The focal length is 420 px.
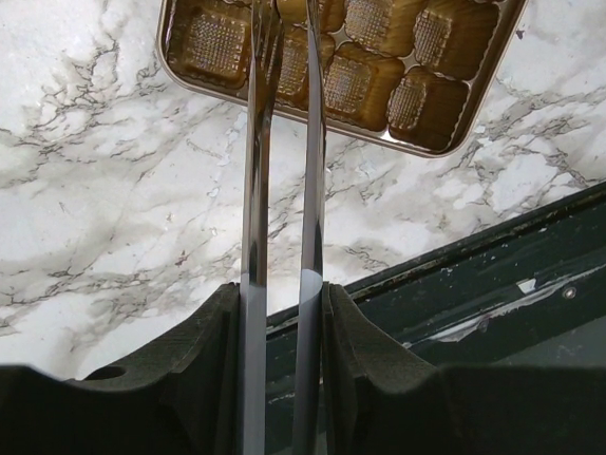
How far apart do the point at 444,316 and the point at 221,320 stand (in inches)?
12.18

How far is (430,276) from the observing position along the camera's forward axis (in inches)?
14.06

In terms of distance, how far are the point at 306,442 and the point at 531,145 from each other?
304 millimetres

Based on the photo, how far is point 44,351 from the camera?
325 millimetres

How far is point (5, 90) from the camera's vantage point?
25.5cm

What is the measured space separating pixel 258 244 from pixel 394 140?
14.6 centimetres

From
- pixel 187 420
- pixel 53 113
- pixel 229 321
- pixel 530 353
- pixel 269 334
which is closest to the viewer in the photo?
pixel 187 420

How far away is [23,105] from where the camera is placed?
0.26 meters

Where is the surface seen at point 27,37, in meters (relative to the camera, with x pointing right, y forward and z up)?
(-0.164, 0.247, 0.113)

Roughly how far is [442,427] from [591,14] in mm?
362

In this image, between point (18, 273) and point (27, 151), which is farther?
point (18, 273)

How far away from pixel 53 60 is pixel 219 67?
10.1 cm

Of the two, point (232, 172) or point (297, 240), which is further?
point (297, 240)

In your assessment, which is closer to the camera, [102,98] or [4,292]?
[102,98]

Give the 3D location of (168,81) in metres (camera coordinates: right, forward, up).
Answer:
(-0.087, 0.268, 0.094)

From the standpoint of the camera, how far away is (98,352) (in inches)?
13.08

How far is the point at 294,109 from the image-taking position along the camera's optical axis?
0.24m

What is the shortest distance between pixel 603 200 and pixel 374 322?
0.22 meters

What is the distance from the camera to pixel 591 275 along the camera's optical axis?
38.0cm

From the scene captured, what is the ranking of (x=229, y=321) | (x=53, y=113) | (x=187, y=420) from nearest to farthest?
(x=187, y=420) < (x=229, y=321) < (x=53, y=113)

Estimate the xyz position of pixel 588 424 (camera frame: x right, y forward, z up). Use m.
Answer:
(0.022, 0.030, -0.015)

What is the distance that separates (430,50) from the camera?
0.904 ft

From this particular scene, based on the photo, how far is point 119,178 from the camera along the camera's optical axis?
0.936 ft
